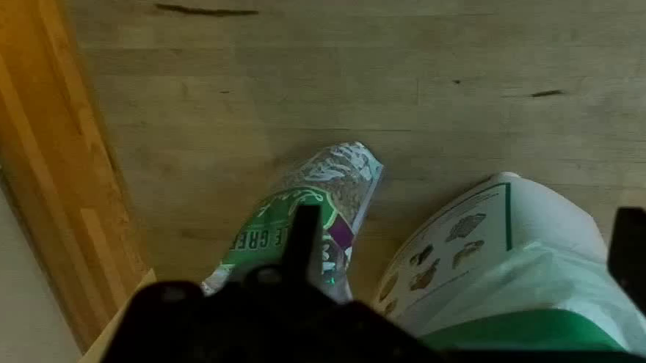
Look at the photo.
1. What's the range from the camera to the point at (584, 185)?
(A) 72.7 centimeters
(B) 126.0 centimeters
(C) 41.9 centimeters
C
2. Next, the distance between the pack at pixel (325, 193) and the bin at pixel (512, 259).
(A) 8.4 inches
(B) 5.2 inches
B
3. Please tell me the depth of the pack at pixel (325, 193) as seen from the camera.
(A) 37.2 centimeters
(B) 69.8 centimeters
A
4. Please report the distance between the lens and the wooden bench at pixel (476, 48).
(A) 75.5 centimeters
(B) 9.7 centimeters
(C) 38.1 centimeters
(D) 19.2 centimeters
C
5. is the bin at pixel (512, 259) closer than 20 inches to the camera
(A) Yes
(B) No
A
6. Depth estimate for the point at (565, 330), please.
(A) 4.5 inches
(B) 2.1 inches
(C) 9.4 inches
C
